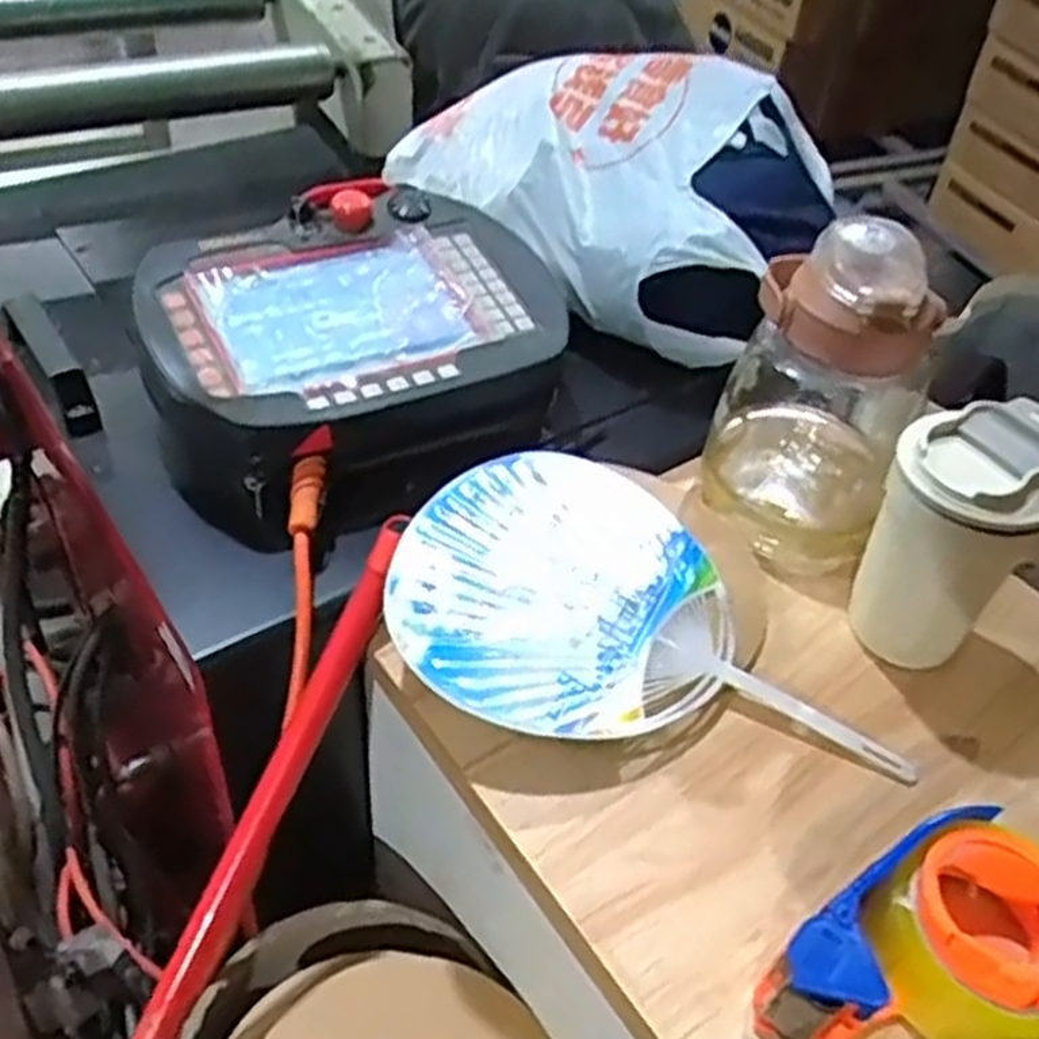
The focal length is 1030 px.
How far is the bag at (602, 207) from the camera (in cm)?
83.0
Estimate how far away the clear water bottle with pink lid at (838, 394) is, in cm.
66.1
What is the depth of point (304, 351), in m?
0.673
